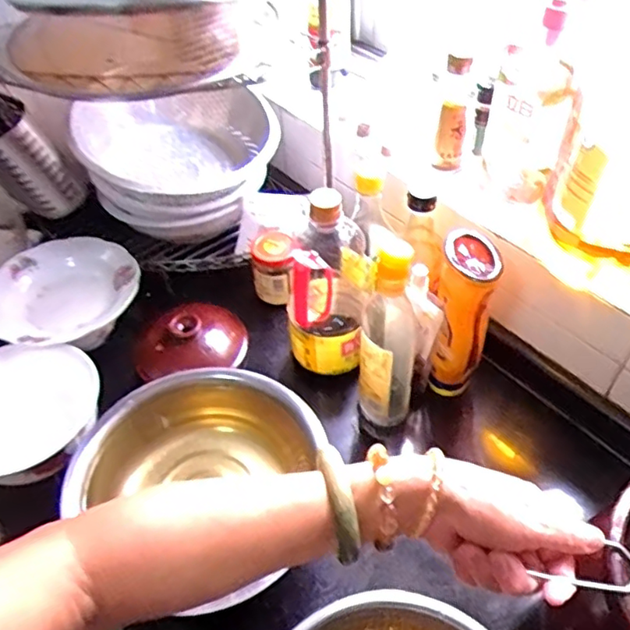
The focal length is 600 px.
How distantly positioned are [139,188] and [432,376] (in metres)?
0.448

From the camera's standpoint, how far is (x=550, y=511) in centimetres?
40.1

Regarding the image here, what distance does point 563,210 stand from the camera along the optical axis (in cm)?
60.3

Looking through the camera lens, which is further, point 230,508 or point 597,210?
point 597,210

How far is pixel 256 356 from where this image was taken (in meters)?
0.898

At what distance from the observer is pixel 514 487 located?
407mm

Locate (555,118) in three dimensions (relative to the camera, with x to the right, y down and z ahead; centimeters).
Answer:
(25.4, -20.7, 63.5)

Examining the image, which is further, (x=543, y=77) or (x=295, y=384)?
(x=295, y=384)

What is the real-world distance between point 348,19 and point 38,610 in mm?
891

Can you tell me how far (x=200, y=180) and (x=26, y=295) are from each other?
0.987 feet

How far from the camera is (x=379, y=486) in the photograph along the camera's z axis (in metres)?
0.386

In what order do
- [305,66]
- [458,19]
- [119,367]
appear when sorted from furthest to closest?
[458,19] → [305,66] → [119,367]

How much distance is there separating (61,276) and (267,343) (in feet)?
1.017

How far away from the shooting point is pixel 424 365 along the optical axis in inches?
28.56

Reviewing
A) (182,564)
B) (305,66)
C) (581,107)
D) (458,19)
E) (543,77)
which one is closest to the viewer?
(182,564)

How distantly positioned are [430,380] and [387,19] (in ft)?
2.039

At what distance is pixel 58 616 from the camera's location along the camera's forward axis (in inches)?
12.48

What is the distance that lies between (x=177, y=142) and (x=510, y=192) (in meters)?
0.495

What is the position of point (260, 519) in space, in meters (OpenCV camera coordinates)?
(-0.034, 0.127, 0.373)

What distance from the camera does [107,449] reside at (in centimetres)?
66.0

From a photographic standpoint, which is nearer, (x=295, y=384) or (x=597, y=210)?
(x=597, y=210)

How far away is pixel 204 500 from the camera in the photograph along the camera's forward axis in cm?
37.4

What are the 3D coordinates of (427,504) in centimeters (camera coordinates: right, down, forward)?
(7.2, 12.2, 38.7)
